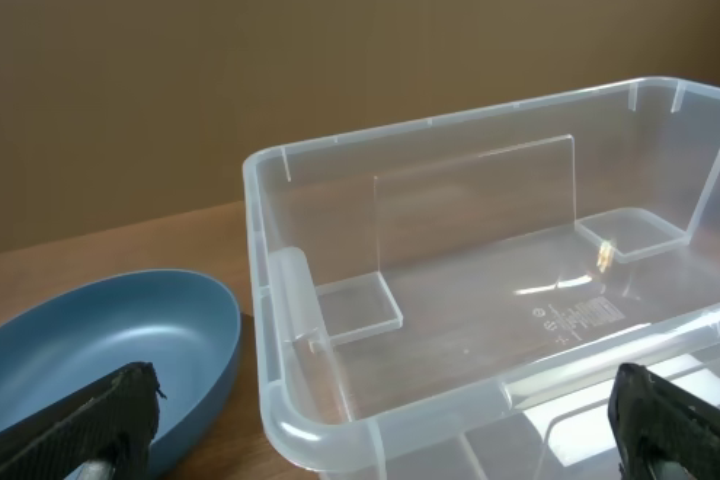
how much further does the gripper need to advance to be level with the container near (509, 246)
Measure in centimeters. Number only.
32.2
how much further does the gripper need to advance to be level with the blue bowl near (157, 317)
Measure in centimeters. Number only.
24.3
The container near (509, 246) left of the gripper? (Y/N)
N
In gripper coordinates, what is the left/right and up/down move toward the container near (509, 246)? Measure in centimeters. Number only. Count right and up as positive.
[11.6, -14.9]
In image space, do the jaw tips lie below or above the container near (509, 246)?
below
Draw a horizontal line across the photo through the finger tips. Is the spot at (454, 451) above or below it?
below
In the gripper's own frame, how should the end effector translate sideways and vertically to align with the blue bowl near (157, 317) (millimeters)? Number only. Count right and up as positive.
[-190, -173]
